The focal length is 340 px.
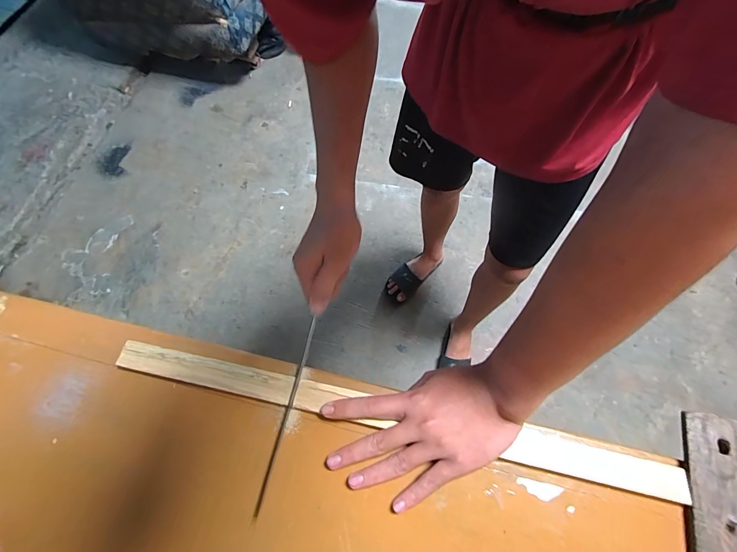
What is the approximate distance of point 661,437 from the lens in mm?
1024

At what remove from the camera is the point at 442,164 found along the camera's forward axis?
709 mm

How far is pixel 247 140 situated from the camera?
1558mm

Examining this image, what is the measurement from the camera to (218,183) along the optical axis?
1.48m

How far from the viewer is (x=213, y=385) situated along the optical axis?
0.38 m

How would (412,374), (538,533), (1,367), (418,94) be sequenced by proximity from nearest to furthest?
(538,533), (1,367), (418,94), (412,374)

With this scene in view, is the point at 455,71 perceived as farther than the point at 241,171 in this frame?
No

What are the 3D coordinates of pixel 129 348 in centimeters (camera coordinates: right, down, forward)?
(-27.4, 8.3, 39.2)

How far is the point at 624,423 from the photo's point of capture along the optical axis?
109.4 centimetres

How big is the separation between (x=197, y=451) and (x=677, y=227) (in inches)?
17.66

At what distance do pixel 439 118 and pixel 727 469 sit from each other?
1.840ft

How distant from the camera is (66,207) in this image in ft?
4.82

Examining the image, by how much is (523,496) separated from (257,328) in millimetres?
1045

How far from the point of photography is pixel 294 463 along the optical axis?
347 millimetres

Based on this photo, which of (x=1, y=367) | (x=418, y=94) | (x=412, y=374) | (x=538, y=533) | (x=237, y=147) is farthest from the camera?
(x=237, y=147)

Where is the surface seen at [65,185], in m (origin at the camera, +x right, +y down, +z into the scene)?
(-1.341, -0.402, 1.513)

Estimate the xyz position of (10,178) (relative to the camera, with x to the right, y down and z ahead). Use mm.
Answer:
(-1569, -427, 1497)

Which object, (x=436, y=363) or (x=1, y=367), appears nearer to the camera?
(x=1, y=367)

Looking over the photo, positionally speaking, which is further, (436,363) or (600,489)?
(436,363)

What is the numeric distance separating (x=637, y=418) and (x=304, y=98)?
5.994 ft

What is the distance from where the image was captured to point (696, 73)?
13.8 centimetres

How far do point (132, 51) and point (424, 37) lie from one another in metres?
1.86

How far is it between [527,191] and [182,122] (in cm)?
164.4
